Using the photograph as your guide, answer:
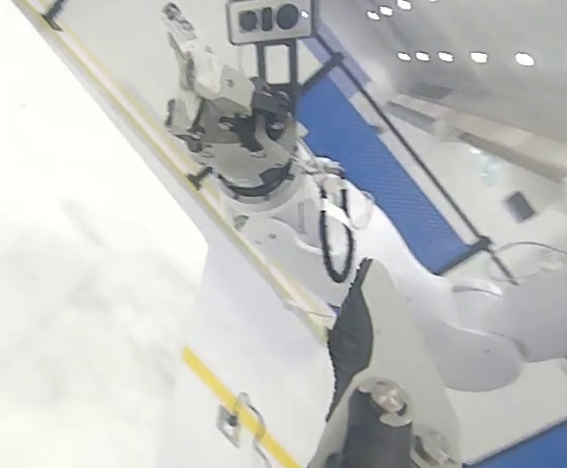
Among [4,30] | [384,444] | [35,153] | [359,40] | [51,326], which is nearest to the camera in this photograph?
[384,444]

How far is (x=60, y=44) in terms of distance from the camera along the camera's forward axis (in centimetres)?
286.6

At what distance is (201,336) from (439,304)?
1.71m

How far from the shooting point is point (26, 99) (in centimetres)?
52.2

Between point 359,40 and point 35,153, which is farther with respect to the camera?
point 359,40

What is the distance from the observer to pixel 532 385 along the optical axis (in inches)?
154.84

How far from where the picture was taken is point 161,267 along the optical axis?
57.5cm

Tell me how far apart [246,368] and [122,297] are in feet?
6.47

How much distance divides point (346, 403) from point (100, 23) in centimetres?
332.5

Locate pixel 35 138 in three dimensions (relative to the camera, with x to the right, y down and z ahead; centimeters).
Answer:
(-26.4, -10.7, 48.6)

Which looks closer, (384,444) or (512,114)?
(384,444)

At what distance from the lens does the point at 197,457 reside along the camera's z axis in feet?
5.24

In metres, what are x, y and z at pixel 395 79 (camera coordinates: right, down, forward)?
(1.312, -1.882, 6.554)

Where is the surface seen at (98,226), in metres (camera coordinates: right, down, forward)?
(-0.191, -0.008, 0.492)

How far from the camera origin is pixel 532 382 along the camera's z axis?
3.93 metres

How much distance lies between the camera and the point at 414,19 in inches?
248.66

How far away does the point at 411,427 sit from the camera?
0.09 metres

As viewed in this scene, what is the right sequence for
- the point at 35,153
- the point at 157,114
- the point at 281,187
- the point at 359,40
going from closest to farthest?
the point at 281,187, the point at 35,153, the point at 157,114, the point at 359,40

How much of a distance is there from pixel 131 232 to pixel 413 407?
0.51m

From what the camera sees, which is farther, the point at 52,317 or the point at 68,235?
the point at 68,235

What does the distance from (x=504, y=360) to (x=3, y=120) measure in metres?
0.58

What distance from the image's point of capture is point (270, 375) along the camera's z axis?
2.52 metres

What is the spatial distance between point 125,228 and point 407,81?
21.386 ft
